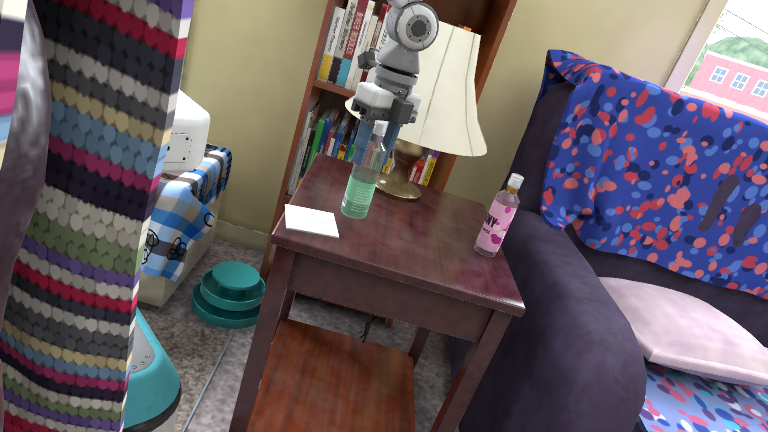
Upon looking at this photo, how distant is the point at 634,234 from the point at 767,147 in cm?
37.8

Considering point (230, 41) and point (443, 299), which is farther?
point (230, 41)

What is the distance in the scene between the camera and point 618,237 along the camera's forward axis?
53.84 inches

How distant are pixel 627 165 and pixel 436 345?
83.4cm

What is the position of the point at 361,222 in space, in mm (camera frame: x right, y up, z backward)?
(-44, -13, -998)

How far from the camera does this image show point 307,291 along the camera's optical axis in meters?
0.91

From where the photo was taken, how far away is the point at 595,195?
1.34 metres

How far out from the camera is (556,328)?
0.95 meters

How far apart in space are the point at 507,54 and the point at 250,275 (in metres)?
1.06

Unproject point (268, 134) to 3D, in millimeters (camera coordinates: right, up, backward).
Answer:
(-396, 280, -1744)

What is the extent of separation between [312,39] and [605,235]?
3.461 ft

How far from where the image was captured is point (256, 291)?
5.200ft

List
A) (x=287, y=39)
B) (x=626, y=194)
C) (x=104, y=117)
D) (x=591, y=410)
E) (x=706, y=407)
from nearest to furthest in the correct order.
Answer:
(x=104, y=117), (x=591, y=410), (x=706, y=407), (x=626, y=194), (x=287, y=39)

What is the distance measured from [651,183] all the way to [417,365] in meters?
0.85

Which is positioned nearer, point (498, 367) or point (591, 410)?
point (591, 410)

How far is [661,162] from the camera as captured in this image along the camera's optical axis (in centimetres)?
129.9

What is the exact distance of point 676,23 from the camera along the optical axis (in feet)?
5.13

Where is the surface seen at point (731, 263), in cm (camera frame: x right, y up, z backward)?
(96.6, -13.2, -141.4)

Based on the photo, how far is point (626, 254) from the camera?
4.599 feet

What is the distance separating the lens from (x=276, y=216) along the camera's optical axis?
157.3cm

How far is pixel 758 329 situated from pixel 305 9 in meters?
1.67

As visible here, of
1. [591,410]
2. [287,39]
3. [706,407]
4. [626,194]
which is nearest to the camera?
[591,410]

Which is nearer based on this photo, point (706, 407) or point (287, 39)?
point (706, 407)
